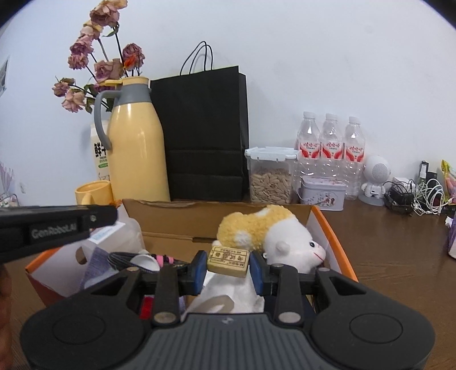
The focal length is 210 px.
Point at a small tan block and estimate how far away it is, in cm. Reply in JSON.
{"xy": [228, 261], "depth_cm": 12.7}
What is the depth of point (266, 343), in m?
0.045
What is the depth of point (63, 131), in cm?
71.1
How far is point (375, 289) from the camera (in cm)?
21.3
